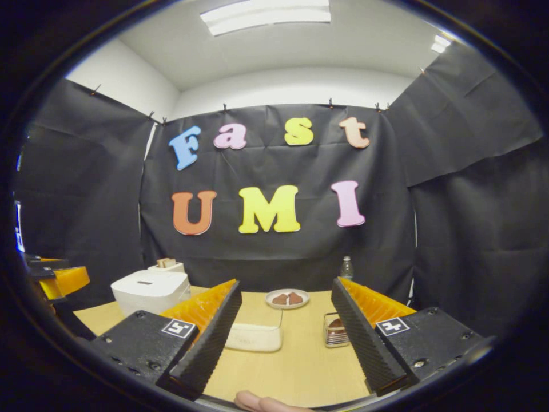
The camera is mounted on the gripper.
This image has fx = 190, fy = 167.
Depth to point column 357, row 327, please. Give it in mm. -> 77 mm, roughly.
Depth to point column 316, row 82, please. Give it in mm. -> 1548 mm, roughly.
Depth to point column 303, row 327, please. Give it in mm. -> 483 mm, roughly.
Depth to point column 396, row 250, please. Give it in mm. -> 904 mm, roughly.
